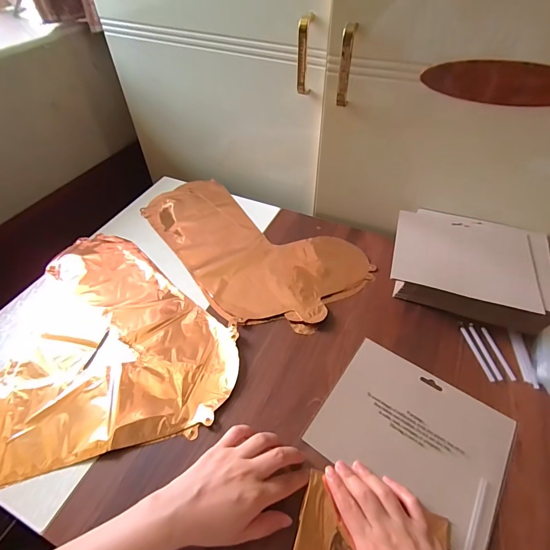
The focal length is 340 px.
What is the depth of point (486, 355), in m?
0.465
